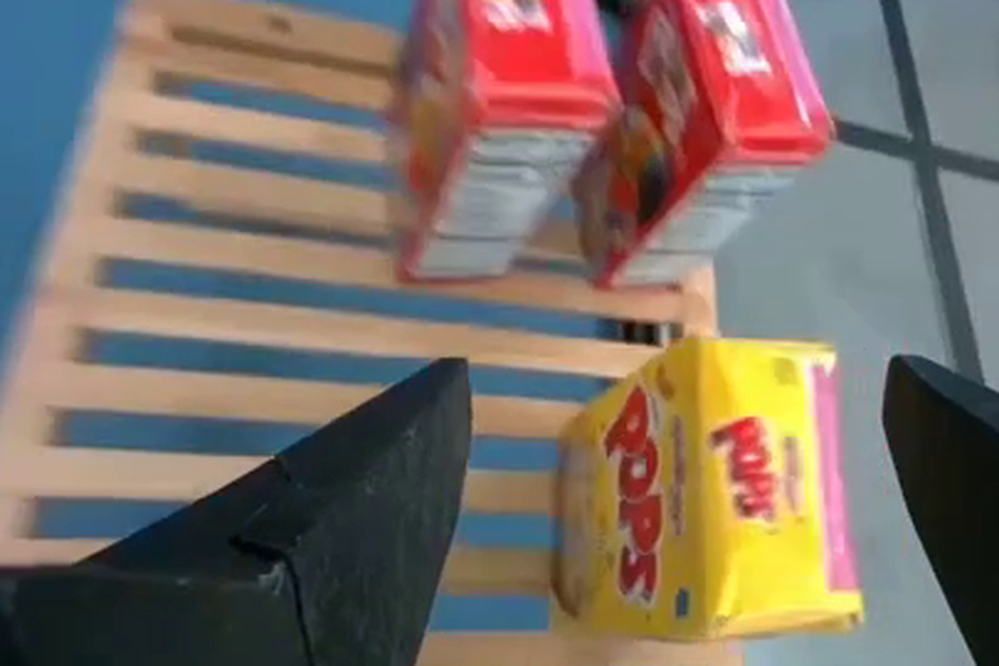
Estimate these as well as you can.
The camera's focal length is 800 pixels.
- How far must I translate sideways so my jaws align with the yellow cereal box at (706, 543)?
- right: 0.9 cm
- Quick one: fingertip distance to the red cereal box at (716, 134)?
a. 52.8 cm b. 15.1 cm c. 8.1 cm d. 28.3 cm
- b
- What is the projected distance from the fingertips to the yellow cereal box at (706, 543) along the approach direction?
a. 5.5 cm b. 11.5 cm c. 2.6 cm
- a
